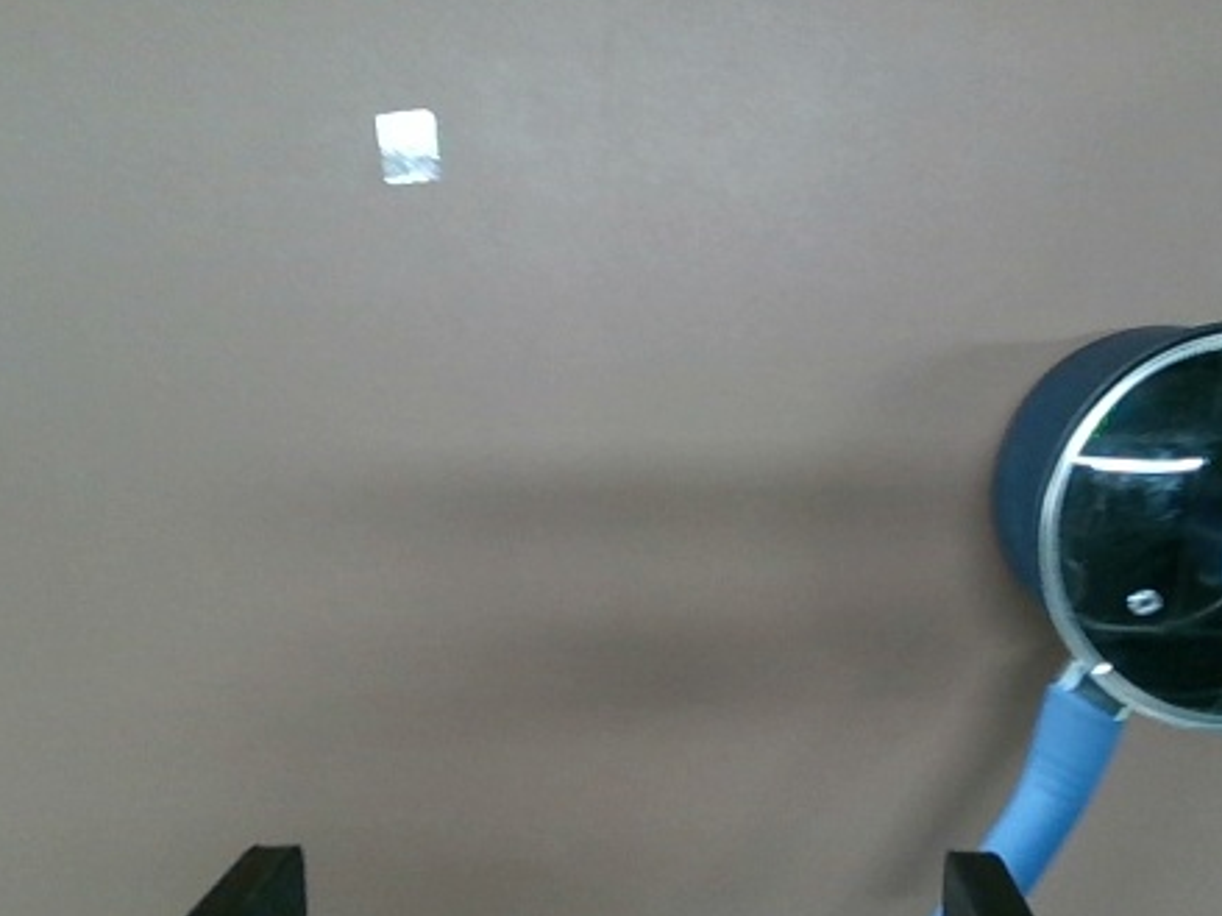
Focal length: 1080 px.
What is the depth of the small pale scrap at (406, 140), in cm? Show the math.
Physical size ~ 3.2 cm
Endpoints: (404, 113), (411, 185)
Size in pixels = sqrt((411 - 404)**2 + (185 - 113)**2) = 72 px
Depth = focal length * physical size / size in pixels = 1080 * 3.2 / 72 = 48.0 cm
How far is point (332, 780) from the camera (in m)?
0.54
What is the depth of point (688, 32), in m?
0.48
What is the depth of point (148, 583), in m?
0.52
